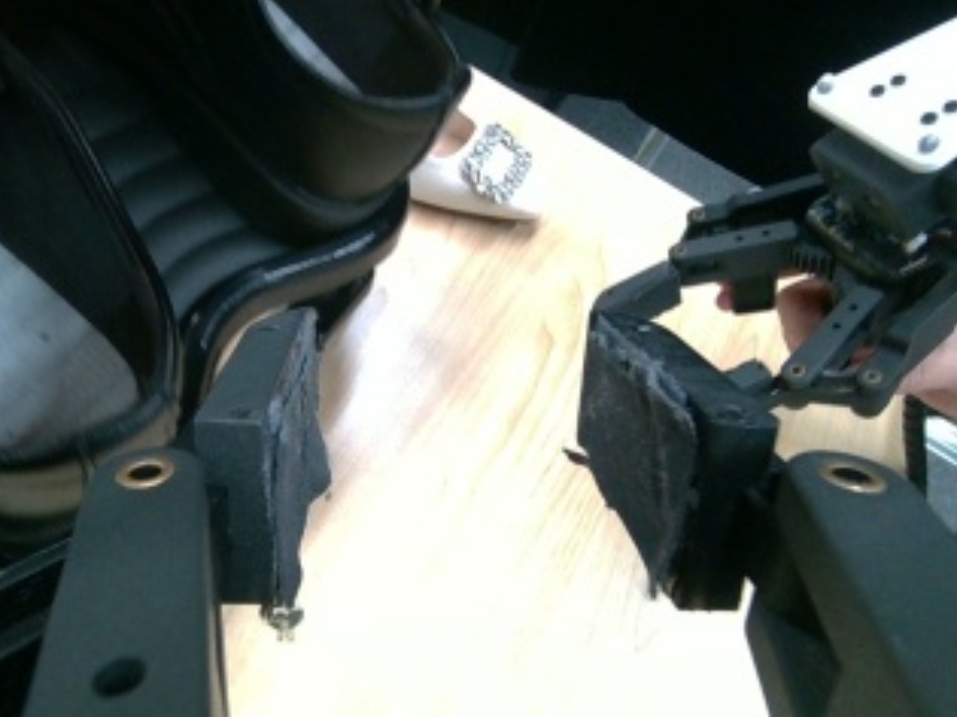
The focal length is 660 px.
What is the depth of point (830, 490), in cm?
6.6
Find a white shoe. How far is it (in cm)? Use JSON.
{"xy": [478, 180], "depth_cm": 43.3}
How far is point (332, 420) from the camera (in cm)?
36.6
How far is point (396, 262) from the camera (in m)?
0.43
